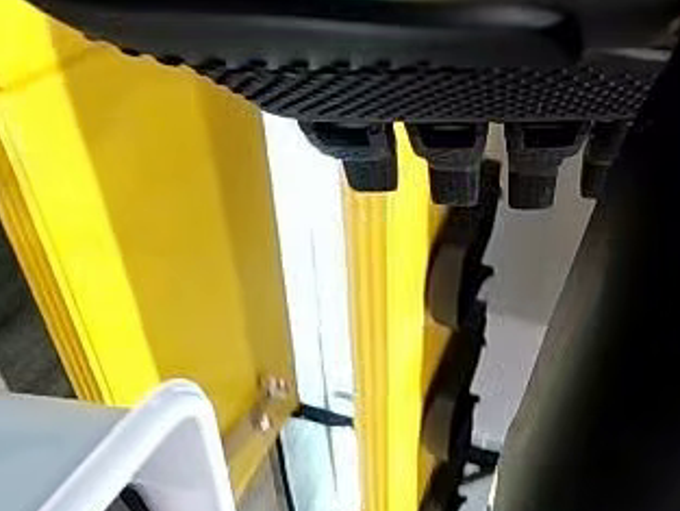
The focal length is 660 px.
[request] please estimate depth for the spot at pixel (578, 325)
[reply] 6.8 centimetres.
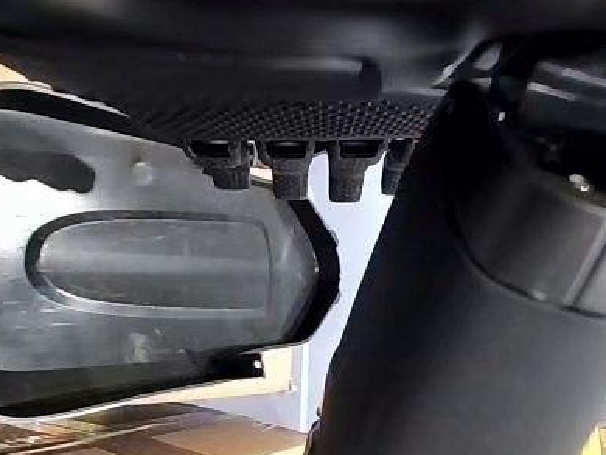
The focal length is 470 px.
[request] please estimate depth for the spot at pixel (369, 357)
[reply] 7.2 centimetres.
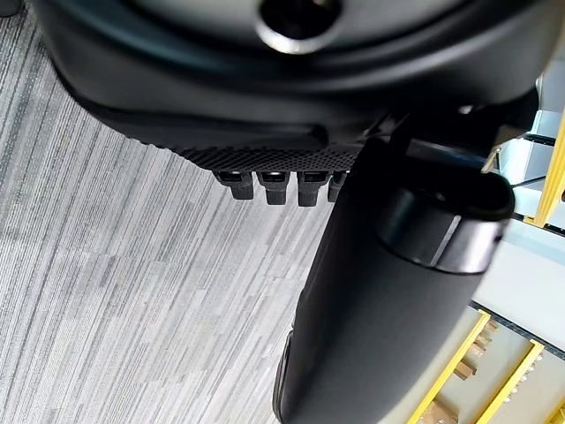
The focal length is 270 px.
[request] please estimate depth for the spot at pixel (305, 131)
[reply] 5.6 centimetres.
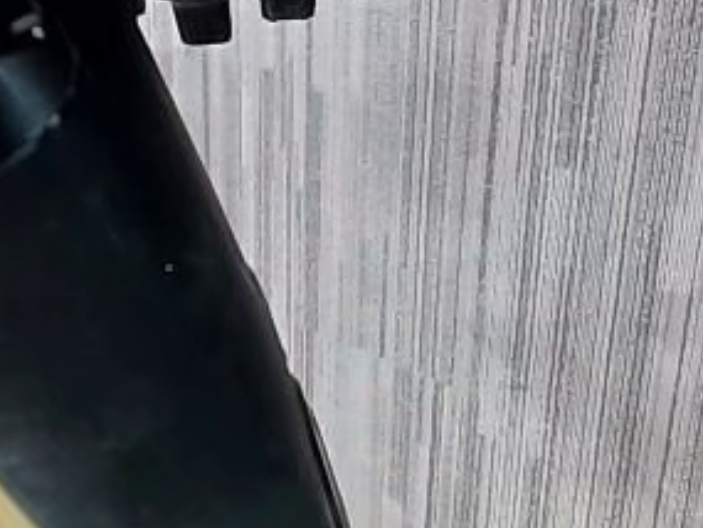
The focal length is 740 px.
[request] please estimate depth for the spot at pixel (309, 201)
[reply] 101.2 centimetres.
